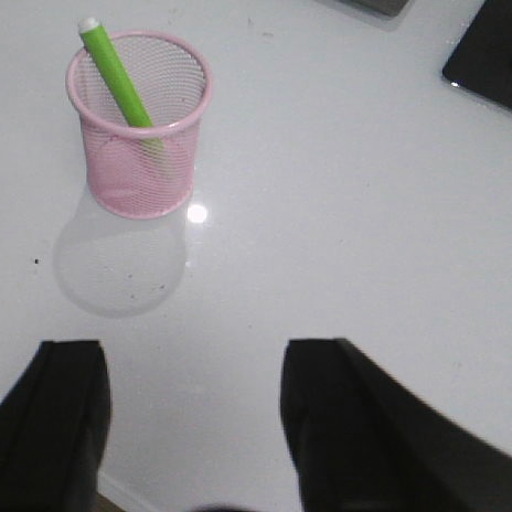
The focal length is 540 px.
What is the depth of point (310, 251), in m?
0.392
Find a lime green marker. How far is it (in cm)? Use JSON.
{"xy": [95, 38], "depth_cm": 32.3}
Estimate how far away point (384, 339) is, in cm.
36.2
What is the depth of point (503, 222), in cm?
41.5
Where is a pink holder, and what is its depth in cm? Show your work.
Pixel: (139, 167)
Edges: (127, 32), (167, 212)
Apparent size = √((167 − 127)² + (212 − 32)²) = 184 px
Physical size ≈ 12.4 cm
Depth = focal length × physical size ÷ apparent size = 540 × 12.4 ÷ 184 = 36.4 cm
